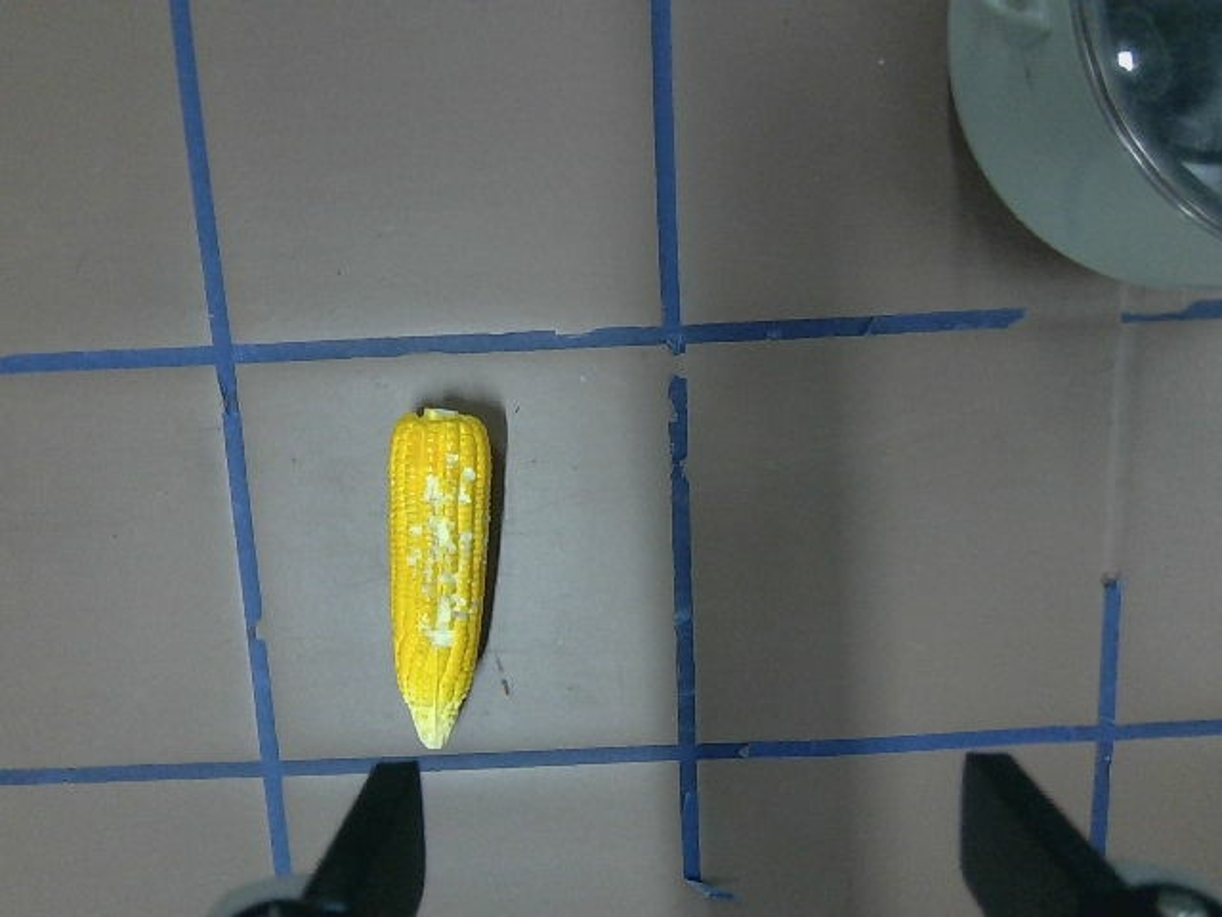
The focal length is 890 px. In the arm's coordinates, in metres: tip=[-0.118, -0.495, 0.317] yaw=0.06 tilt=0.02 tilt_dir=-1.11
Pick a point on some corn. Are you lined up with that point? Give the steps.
Corn: pixel (440, 447)
Going straight down, the gripper lands at: (638, 489)
Error right in the image ~ -0.098 m
Error up in the image ~ 0.030 m
Image right, in the arm's axes = (cos(yaw), sin(yaw)) = (cos(0.06), sin(0.06)) = (0.998, 0.060)
Image up, in the arm's axes = (-sin(yaw), cos(yaw)) = (-0.060, 0.998)
Move = error right * image right + error up * image up = -0.098 * (0.998, 0.060) + 0.030 * (-0.060, 0.998) = (-0.100, 0.024) m
New position = tip + move = (-0.118, -0.495) + (-0.100, 0.024) = (-0.218, -0.471) m
Distance to move = sqrt((-0.100)**2 + 0.024**2) = 0.103 m
Lined up (within 0.02 m)? 0.103 >= 0.02, so no
